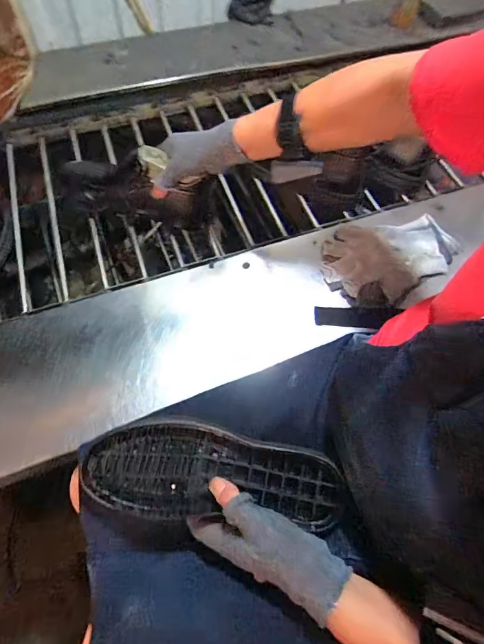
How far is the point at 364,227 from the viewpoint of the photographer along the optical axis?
67.2cm

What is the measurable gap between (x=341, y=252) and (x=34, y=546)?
3.408 ft

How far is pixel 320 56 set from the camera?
3.015 feet

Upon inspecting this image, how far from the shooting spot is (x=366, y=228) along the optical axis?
67.0cm

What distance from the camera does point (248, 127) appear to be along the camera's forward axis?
542 mm

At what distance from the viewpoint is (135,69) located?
89.6cm

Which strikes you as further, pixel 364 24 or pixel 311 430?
pixel 364 24

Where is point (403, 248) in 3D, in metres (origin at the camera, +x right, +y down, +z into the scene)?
(0.263, -0.119, 0.651)

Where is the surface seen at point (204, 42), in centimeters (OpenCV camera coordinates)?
(-8.8, -65.6, 93.5)

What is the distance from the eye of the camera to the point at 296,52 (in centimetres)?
92.3

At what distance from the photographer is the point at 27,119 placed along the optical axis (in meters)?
0.809

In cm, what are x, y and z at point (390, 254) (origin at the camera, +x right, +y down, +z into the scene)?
(23.8, -10.9, 64.2)

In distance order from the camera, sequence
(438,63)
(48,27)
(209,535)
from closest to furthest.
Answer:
1. (438,63)
2. (209,535)
3. (48,27)

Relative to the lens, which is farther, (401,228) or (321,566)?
(401,228)

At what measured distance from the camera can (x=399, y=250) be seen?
64.8 cm

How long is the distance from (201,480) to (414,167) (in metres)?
0.656

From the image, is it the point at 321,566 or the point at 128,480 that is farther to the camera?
the point at 128,480

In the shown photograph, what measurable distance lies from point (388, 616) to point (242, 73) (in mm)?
992

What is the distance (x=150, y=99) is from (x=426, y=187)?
1.975 feet

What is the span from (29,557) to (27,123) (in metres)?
1.009

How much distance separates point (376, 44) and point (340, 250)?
659 millimetres

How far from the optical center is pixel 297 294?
64.7 cm

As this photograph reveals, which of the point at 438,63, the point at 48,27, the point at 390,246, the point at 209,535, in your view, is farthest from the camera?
the point at 48,27
